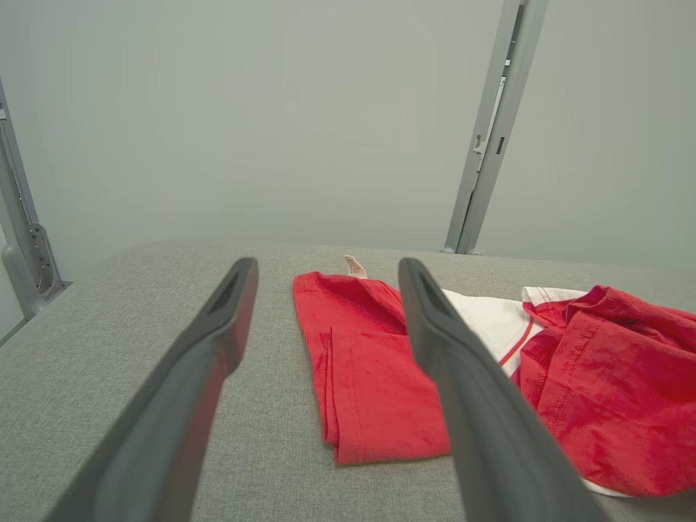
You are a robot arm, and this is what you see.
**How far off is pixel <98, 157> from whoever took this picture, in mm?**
710

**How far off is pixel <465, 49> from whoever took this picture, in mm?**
675

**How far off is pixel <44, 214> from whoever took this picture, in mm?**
759

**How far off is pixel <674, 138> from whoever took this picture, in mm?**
773

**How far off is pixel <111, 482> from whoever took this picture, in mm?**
49

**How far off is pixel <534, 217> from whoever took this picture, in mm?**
846

